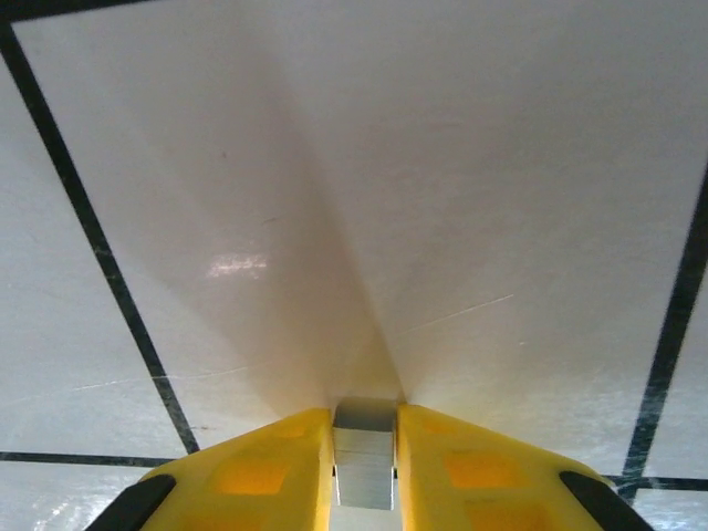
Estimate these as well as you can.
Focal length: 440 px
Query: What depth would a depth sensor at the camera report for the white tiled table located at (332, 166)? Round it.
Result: Approximately 7 cm
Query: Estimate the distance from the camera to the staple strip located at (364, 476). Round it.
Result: Approximately 10 cm
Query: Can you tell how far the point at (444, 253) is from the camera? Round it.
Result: Approximately 7 cm
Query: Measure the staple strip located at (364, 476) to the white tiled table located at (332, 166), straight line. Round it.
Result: Approximately 7 cm
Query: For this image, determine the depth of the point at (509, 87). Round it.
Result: Approximately 6 cm
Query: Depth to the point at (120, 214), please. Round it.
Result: Approximately 8 cm
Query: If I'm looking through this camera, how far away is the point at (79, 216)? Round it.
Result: Approximately 8 cm
